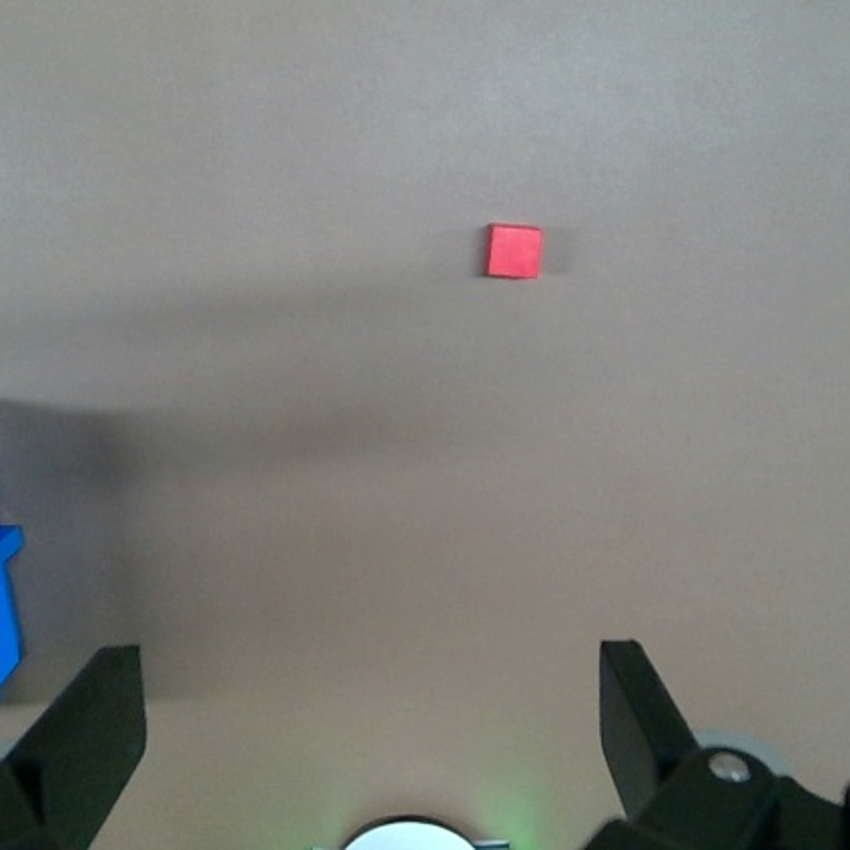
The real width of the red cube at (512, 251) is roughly 4.0 cm.
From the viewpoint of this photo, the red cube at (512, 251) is 54.9 cm away.
